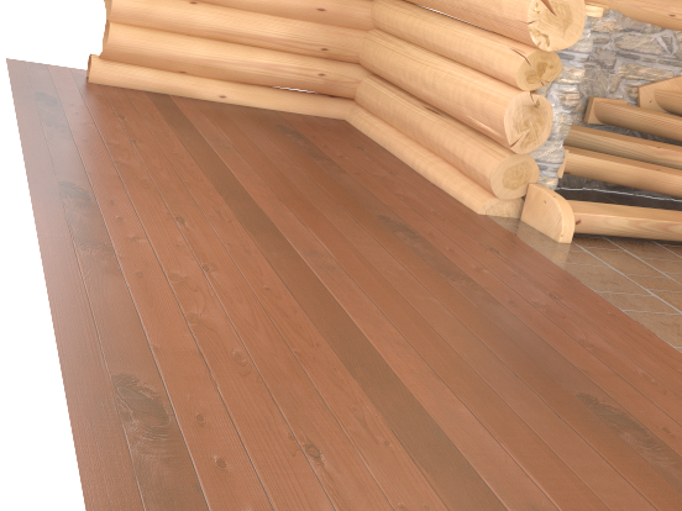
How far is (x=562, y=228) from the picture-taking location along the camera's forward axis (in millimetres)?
7194

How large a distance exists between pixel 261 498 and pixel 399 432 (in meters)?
0.77

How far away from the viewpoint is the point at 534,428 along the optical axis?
417cm

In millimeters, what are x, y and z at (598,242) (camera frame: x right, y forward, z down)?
(1768, 7449, -90)

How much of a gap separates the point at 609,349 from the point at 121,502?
2888 millimetres

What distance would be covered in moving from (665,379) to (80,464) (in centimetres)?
284

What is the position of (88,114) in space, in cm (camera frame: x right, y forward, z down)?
(-187, 831, -104)

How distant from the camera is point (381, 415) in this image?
4.04 m

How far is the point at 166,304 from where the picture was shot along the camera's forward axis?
4.75 metres

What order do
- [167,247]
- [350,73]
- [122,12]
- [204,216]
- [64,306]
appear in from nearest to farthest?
[64,306] → [167,247] → [204,216] → [122,12] → [350,73]

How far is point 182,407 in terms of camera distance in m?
3.80

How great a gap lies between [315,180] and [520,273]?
1886 mm

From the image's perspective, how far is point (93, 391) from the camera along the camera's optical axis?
12.5 ft

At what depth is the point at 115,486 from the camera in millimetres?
3216

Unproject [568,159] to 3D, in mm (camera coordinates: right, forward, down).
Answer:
(1639, 7840, -688)

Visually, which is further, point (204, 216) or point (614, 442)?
point (204, 216)

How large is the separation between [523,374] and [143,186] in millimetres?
2850

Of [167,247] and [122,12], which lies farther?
[122,12]

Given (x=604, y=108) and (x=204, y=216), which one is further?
(x=604, y=108)

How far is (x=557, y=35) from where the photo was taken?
7253 mm

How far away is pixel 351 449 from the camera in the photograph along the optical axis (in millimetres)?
3720

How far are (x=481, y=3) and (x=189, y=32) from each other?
9.88ft

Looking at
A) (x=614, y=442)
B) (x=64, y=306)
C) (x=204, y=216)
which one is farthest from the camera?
(x=204, y=216)
